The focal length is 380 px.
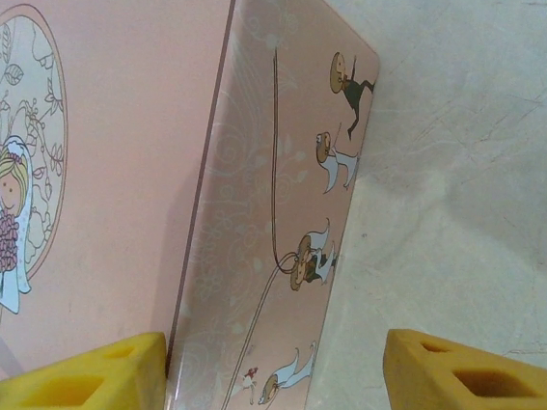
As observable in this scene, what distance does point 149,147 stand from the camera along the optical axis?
0.100m

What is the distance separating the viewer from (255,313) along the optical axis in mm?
115

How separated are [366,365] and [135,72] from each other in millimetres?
135

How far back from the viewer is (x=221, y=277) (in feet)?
0.321

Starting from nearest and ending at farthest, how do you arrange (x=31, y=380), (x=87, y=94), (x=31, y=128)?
(x=31, y=380), (x=87, y=94), (x=31, y=128)

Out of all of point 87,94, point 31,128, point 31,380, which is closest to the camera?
point 31,380

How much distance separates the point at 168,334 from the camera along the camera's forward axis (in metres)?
0.093

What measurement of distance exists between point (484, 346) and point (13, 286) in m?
0.177

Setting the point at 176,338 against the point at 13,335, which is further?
the point at 13,335

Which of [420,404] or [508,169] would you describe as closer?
[420,404]

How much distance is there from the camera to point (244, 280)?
0.352ft

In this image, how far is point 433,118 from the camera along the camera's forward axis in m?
0.141

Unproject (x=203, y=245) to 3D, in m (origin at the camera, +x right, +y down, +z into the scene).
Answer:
(-0.017, 0.010, 0.089)

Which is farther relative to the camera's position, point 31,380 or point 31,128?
point 31,128

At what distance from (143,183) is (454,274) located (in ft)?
0.359

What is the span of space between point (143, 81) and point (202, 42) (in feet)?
0.076

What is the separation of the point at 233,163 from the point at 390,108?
0.085 meters

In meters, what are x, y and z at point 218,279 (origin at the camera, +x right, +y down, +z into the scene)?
(-0.014, 0.019, 0.097)

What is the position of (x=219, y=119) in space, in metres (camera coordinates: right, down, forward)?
(-0.012, -0.019, 0.085)

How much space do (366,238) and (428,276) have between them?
0.028m

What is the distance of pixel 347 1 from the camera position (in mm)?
161

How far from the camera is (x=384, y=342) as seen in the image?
0.149 metres

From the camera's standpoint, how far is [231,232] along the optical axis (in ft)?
0.318
